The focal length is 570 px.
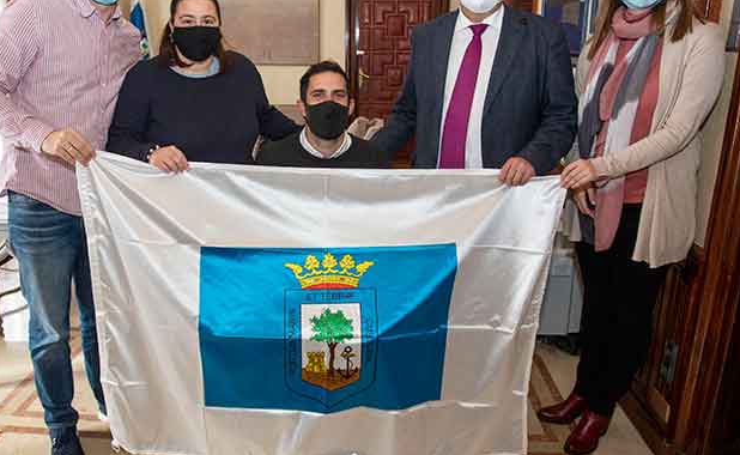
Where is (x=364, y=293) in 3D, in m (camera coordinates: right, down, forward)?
(-0.02, 0.17, 1.52)

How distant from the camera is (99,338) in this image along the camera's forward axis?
1.58m

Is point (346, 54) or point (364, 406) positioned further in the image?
point (346, 54)

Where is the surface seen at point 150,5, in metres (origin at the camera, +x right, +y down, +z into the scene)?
(-2.35, -2.38, 5.89)

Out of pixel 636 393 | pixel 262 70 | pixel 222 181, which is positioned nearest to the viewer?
pixel 222 181

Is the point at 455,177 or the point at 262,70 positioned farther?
the point at 262,70

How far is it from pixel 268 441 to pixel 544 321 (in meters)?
1.39

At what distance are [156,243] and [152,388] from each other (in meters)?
0.43

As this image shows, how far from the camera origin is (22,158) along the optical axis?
4.86ft

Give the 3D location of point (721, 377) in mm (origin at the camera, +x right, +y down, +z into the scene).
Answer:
(989, 422, 1721)

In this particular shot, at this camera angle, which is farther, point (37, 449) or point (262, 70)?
point (262, 70)

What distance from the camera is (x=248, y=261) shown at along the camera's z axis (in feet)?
4.93

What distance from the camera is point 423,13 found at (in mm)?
5985

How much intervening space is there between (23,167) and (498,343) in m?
1.39

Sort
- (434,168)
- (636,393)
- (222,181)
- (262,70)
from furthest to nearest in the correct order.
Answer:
(262,70)
(636,393)
(434,168)
(222,181)

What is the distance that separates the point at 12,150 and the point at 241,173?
0.63 m

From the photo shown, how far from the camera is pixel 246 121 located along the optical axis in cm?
167

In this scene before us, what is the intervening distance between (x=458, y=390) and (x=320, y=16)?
513 cm

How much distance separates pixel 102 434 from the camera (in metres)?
1.96

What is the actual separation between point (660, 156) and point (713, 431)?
2.77ft

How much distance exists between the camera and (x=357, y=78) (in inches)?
242

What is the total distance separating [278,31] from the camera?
594 cm

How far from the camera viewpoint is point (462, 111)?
5.68 feet
